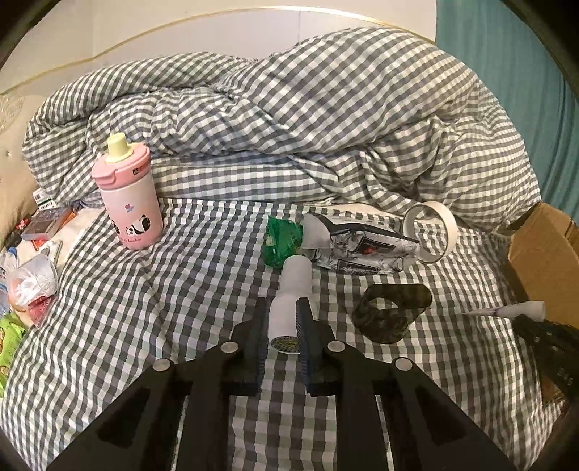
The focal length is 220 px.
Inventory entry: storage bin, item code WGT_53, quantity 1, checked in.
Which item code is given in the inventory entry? The item code is WGT_53.
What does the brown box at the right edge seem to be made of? It seems to be made of cardboard.
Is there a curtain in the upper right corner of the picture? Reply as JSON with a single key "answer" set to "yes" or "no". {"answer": "yes"}
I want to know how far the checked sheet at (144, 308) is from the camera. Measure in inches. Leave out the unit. 7.8
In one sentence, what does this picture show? A robot gripper reaches over a surface covered in black-and-white checked fabric, with assorted small objects lying on it and a cardboard box at the right.
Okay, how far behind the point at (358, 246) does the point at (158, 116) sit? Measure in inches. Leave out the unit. 2.3
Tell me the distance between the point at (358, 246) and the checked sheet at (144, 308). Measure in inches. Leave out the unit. 9.0
